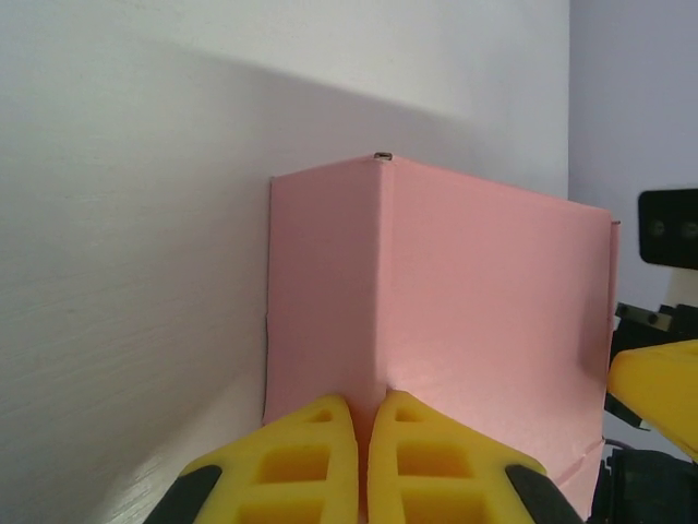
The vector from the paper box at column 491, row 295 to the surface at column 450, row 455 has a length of 5.9 cm.
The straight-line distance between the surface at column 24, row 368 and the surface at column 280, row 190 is 6.6 cm.
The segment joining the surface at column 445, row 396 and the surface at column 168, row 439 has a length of 6.5 cm.
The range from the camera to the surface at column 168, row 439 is 9.0 cm.
